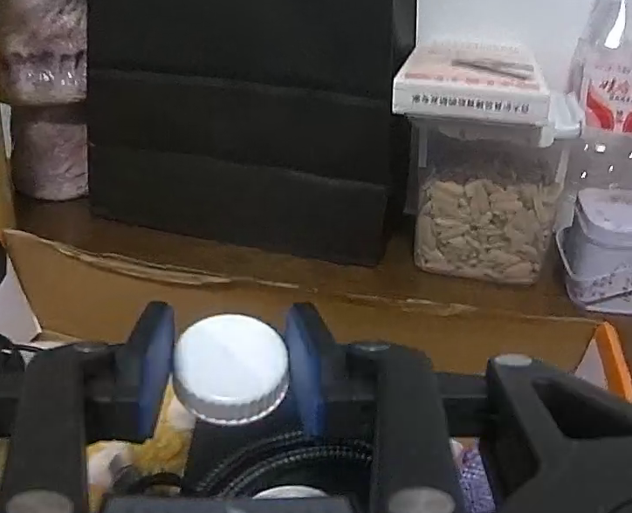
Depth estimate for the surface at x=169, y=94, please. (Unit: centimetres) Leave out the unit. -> 48.0
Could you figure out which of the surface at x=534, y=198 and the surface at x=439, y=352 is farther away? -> surface at x=534, y=198
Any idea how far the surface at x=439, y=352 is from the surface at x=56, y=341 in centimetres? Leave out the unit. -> 21.5
